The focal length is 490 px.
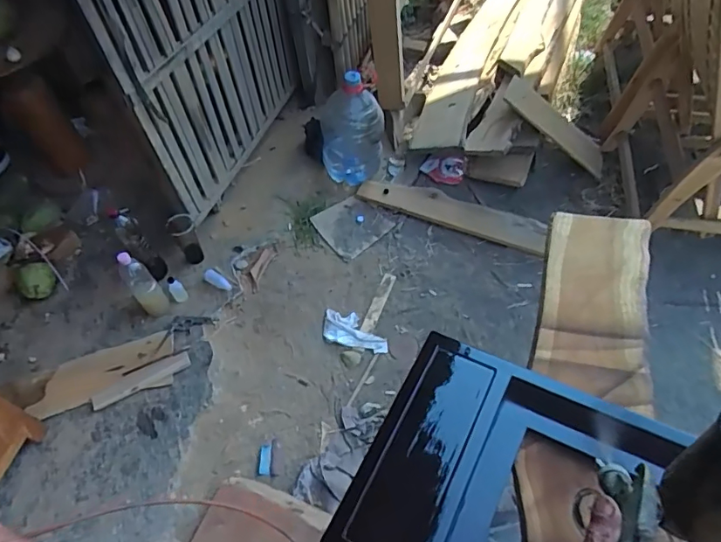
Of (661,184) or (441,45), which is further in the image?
(441,45)

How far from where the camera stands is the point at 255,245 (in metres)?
1.68

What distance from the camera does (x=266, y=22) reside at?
5.583 feet

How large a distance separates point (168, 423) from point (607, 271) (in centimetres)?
114.5

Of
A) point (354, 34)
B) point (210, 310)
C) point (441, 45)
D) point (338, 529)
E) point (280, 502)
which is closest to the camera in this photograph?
point (338, 529)

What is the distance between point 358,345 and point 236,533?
2.008 ft

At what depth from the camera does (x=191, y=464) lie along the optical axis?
1.31 m

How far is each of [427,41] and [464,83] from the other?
42.8 centimetres

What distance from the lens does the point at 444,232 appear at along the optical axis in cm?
179.1

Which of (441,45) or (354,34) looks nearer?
(354,34)

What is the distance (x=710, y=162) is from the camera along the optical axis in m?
1.32

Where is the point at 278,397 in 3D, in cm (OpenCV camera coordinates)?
(-23.8, 36.9, 143.8)

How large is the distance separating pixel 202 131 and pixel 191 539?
3.863ft

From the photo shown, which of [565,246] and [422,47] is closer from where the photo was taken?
[565,246]

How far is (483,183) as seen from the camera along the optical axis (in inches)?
73.67

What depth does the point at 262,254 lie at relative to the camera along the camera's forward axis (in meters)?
1.68

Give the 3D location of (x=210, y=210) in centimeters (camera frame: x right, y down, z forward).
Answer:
(-51.1, -20.7, 168.0)

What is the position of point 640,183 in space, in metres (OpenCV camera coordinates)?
(1.085, -0.340, 1.909)

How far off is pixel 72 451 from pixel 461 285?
123.2 cm

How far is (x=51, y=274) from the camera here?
5.166ft

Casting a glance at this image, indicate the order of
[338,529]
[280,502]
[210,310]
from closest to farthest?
[338,529] → [280,502] → [210,310]

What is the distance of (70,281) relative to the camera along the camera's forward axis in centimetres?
163.1

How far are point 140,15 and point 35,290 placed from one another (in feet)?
2.89
